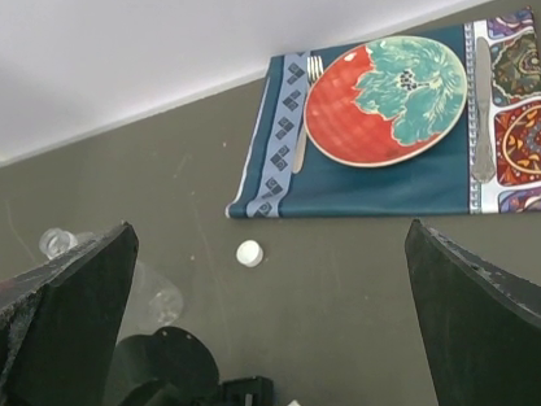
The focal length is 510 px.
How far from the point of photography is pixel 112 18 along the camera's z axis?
0.770m

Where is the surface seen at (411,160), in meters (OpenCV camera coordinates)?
(0.174, -0.053, 0.619)

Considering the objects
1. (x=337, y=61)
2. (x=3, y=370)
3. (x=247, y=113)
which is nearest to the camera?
(x=3, y=370)

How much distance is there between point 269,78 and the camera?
810 mm

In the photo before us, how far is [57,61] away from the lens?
842 millimetres

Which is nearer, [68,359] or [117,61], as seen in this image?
[68,359]

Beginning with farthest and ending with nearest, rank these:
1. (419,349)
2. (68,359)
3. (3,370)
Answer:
(419,349), (68,359), (3,370)

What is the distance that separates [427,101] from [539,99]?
130 mm

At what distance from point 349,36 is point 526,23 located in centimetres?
26.2

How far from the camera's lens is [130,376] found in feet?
1.063

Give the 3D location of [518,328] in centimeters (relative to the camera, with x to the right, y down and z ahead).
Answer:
(4.0, 2.0, 8.3)

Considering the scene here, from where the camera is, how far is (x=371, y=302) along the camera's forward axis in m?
0.563

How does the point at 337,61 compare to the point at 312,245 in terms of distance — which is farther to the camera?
the point at 337,61

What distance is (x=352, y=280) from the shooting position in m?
0.584

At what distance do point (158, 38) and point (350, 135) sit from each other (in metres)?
0.363

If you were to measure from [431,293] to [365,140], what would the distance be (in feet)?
1.784

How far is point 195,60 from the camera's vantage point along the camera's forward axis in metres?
0.843

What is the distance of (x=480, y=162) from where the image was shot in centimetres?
58.1

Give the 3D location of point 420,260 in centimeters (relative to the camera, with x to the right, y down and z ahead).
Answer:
(4.0, 1.5, 13.4)

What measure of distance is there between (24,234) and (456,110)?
0.726 meters

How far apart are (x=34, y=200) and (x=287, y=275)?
54.6cm

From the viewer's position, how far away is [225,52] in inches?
32.57

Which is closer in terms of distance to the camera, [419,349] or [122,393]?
[122,393]
